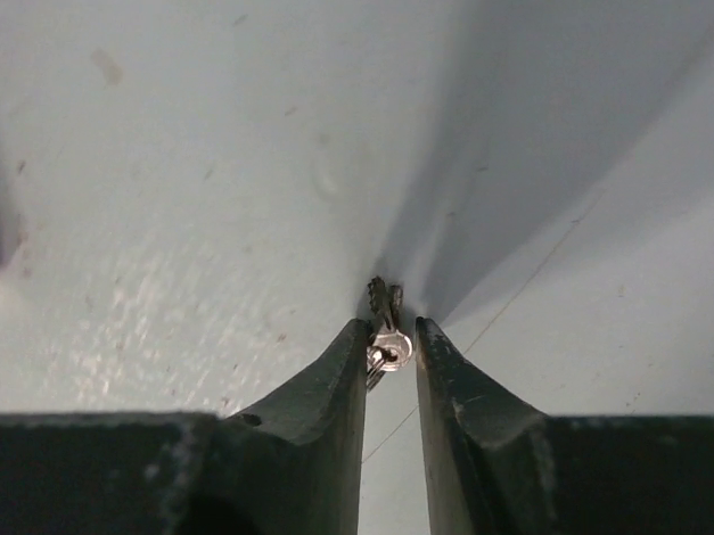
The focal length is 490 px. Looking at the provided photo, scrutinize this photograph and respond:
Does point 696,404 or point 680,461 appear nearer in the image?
point 680,461

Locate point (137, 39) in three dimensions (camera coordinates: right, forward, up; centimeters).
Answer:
(-4.7, 10.7, 4.9)

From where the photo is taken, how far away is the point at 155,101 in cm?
11.5

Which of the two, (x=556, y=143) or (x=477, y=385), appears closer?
(x=477, y=385)

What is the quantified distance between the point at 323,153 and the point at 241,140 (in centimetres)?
2.0

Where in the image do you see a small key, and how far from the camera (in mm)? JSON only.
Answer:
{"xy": [390, 346], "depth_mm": 151}

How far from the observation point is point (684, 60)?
105mm

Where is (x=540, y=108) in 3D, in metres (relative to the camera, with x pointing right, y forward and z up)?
(0.043, 0.113, 0.038)

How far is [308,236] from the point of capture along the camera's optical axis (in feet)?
0.437

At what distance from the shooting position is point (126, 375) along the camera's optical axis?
163 mm

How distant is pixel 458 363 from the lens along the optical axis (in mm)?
103

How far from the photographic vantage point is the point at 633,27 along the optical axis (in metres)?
0.102

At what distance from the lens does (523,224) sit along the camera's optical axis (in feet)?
0.425

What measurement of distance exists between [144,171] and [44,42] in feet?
0.105

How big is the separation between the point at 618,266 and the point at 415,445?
0.319 feet

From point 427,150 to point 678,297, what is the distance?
9.2cm

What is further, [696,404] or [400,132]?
[696,404]

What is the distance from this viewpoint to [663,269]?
137mm
